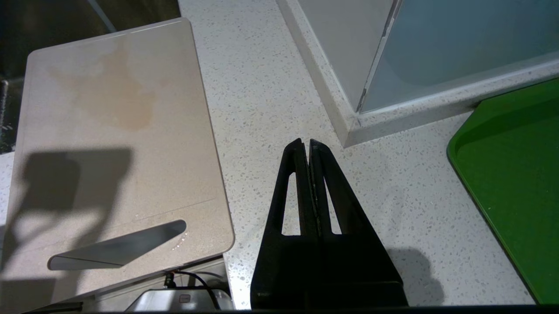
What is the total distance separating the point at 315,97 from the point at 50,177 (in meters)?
0.365

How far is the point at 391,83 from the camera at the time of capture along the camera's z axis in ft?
0.953

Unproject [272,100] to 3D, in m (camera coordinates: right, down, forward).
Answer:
(-0.012, -0.081, 0.399)

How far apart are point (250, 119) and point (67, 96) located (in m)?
0.278

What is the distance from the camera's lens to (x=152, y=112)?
395 millimetres

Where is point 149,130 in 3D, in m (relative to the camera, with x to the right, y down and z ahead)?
(-0.179, -0.037, 0.383)

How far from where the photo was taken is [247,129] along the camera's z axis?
1.250 ft

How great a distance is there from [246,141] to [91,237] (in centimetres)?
21.5

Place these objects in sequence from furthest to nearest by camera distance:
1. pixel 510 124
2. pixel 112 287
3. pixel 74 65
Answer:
pixel 74 65, pixel 510 124, pixel 112 287

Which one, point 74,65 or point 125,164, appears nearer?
point 125,164

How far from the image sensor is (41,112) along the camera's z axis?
15.77 inches

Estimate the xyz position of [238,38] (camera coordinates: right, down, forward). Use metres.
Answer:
(-0.067, -0.192, 0.452)

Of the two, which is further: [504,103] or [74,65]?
[74,65]

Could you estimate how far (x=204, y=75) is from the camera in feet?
1.389

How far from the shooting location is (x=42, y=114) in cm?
39.9

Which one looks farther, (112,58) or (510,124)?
(112,58)

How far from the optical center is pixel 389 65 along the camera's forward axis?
0.263 m

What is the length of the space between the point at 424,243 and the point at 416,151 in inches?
4.49

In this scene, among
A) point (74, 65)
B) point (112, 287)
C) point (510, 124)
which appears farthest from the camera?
point (74, 65)

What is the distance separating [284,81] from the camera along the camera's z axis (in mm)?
411

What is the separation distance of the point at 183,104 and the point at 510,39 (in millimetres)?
395

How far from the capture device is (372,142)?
1.198 feet

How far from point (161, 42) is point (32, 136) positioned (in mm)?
226
